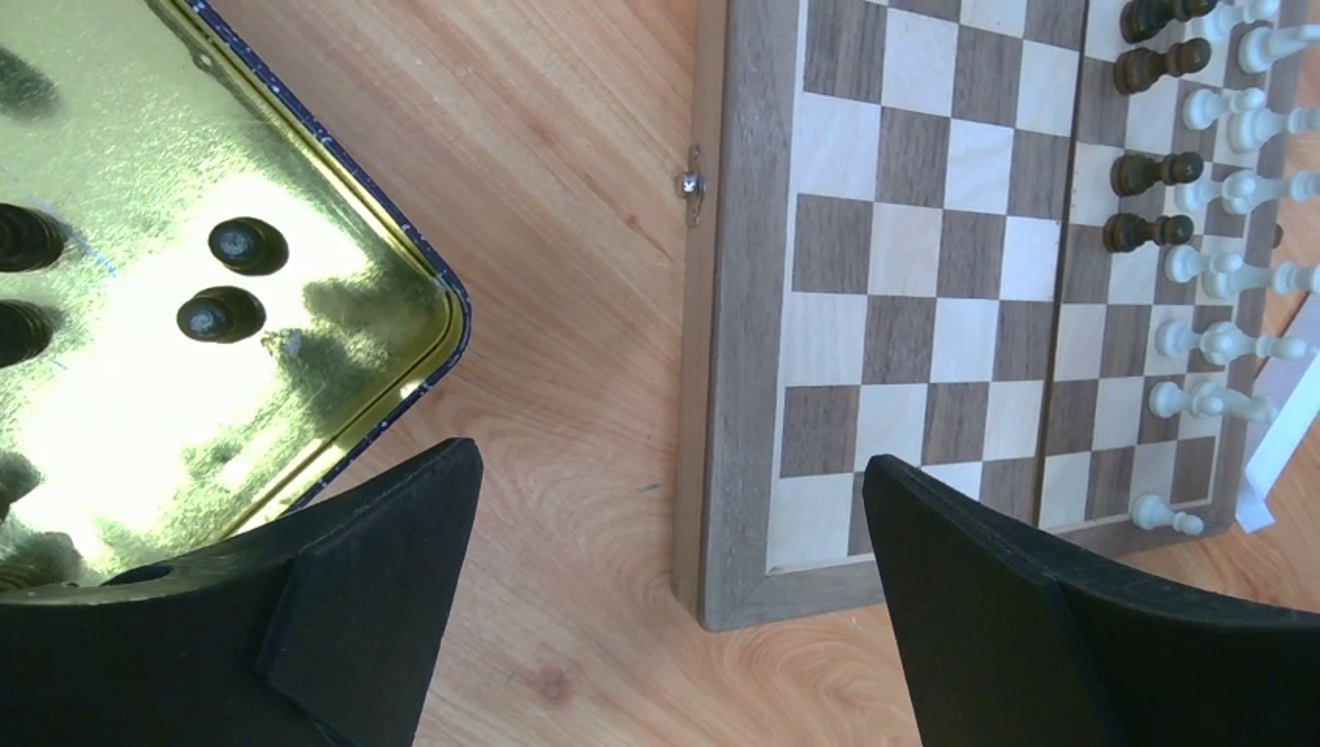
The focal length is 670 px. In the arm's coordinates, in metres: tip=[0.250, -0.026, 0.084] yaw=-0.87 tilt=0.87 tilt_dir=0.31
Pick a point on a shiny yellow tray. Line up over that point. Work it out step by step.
Shiny yellow tray: pixel (172, 434)
Where the gripper would land: (576, 416)
Gap right in the picture ≈ -0.110 m
Gap up in the picture ≈ -0.002 m
Picture right, in the arm's axes = (cos(yaw), sin(yaw)) = (cos(-0.87), sin(-0.87)) = (0.645, -0.764)
Picture up, in the arm's axes = (-sin(yaw), cos(yaw)) = (0.764, 0.645)
Move = gap right * picture right + gap up * picture up = -0.110 * (0.645, -0.764) + (-0.002) * (0.764, 0.645) = (-0.072, 0.083) m
New position = tip + move = (0.250, -0.026) + (-0.072, 0.083) = (0.178, 0.057) m
Length of the move = sqrt((-0.072)^2 + 0.083^2) = 0.110 m
Lined up to begin with (within 0.02 m)? 0.110 >= 0.02, so no
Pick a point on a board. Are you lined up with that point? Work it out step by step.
Board: pixel (919, 318)
Where the gripper would land: (576, 416)
Gap right in the picture ≈ 0.116 m
Gap up in the picture ≈ 0.035 m
Picture right, in the arm's axes = (cos(yaw), sin(yaw)) = (cos(-0.87), sin(-0.87)) = (0.645, -0.764)
Picture up, in the arm's axes = (-sin(yaw), cos(yaw)) = (0.764, 0.645)
Move = gap right * picture right + gap up * picture up = 0.116 * (0.645, -0.764) + 0.035 * (0.764, 0.645) = (0.102, -0.066) m
New position = tip + move = (0.250, -0.026) + (0.102, -0.066) = (0.352, -0.092) m
Length of the move = sqrt(0.102^2 + (-0.066)^2) = 0.121 m
Lined up (within 0.02 m)? 0.121 >= 0.02, so no
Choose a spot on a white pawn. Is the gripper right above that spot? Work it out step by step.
White pawn: pixel (1152, 514)
Where the gripper would land: (576, 416)
Gap right in the picture ≈ 0.250 m
Gap up in the picture ≈ -0.049 m
Picture right, in the arm's axes = (cos(yaw), sin(yaw)) = (cos(-0.87), sin(-0.87)) = (0.645, -0.764)
Picture up, in the arm's axes = (-sin(yaw), cos(yaw)) = (0.764, 0.645)
Move = gap right * picture right + gap up * picture up = 0.250 * (0.645, -0.764) + (-0.049) * (0.764, 0.645) = (0.124, -0.223) m
New position = tip + move = (0.250, -0.026) + (0.124, -0.223) = (0.374, -0.249) m
Length of the move = sqrt(0.124^2 + (-0.223)^2) = 0.255 m
Lined up (within 0.02 m)? 0.255 >= 0.02, so no
